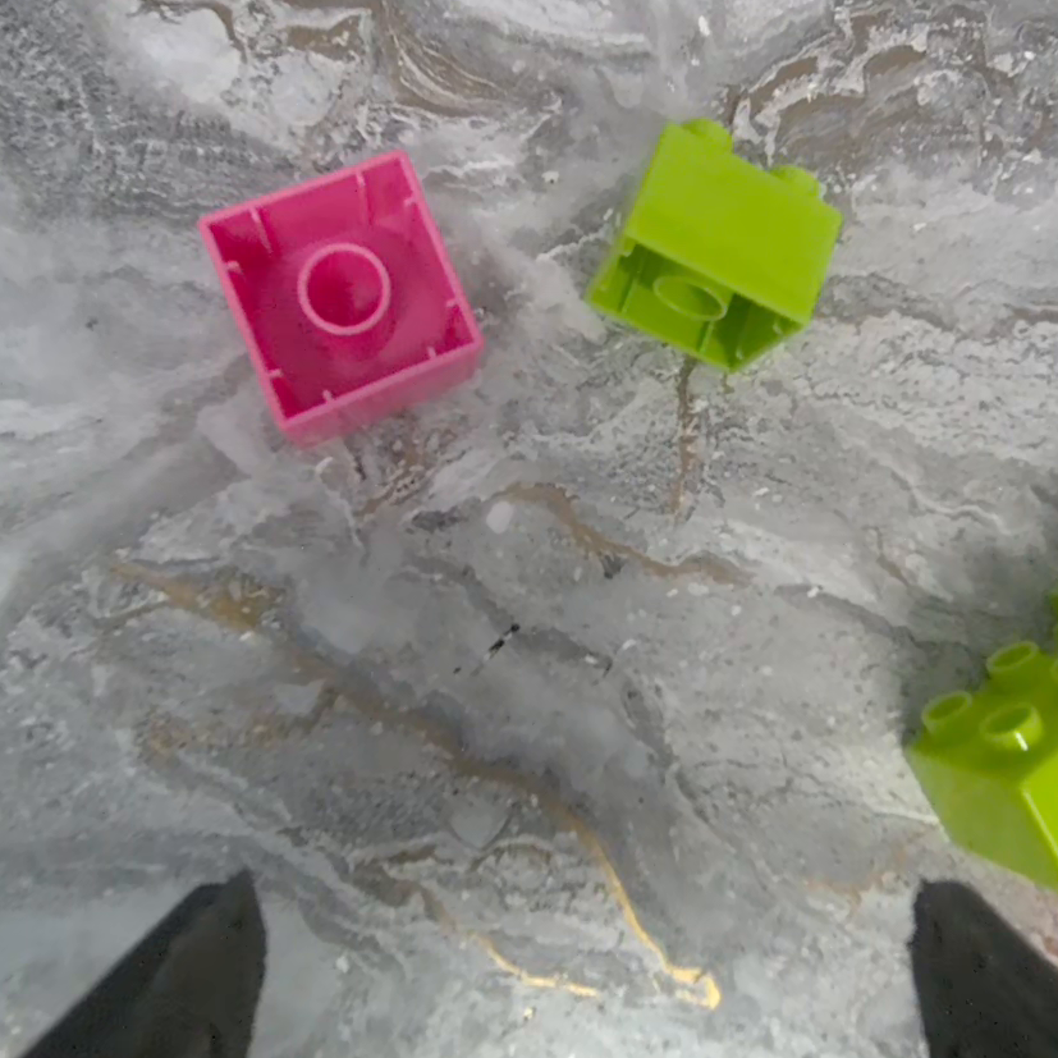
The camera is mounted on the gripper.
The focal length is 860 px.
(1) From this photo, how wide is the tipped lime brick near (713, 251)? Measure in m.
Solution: 0.032 metres
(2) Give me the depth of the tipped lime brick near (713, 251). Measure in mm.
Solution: 129 millimetres
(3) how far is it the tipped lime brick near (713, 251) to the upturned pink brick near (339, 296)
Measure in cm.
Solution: 5.7 centimetres
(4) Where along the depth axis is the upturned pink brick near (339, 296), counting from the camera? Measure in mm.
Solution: 131 millimetres
